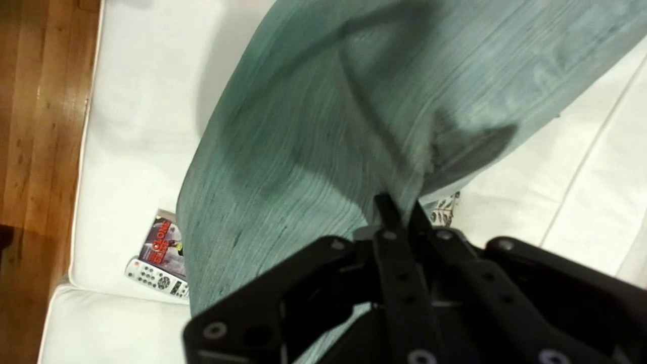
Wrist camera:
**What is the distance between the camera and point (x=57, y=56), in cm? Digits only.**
109.1

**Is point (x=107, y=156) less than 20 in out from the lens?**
No.

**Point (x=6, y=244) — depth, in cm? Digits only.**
118.3

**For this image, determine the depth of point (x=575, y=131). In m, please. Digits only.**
0.521

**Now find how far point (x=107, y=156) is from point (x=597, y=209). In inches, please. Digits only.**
32.9

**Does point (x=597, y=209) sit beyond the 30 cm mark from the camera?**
Yes.

